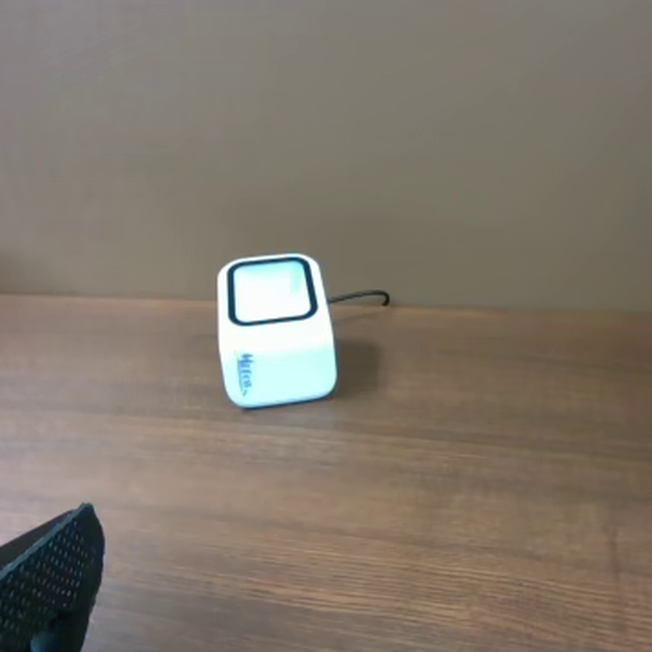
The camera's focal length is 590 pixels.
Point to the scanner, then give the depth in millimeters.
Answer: (278,330), 455 mm
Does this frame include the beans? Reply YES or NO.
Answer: NO
